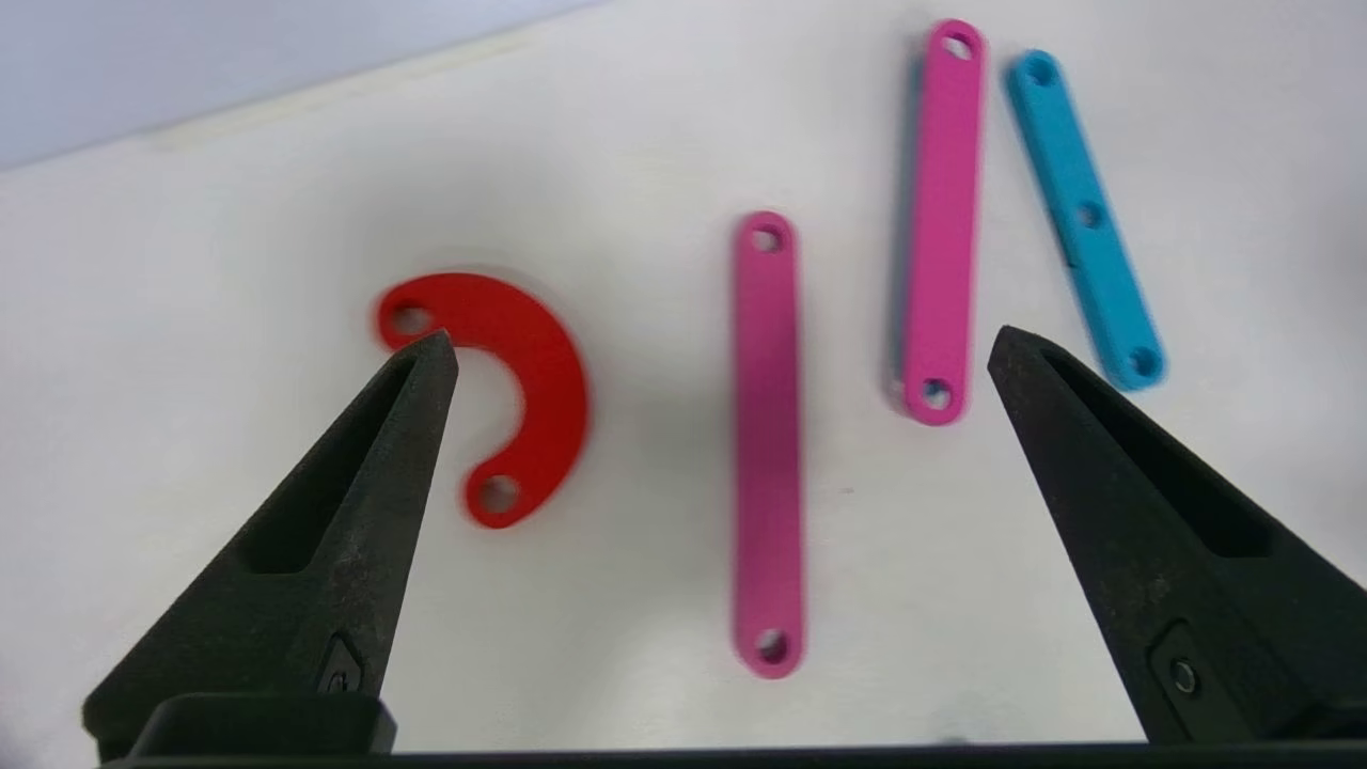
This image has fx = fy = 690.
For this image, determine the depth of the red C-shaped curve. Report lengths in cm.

Roughly 18.3 cm.

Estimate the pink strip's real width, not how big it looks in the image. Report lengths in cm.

Roughly 1.9 cm.

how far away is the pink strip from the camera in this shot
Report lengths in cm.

Roughly 19.0 cm.

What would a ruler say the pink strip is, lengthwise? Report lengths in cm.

Roughly 12.8 cm.

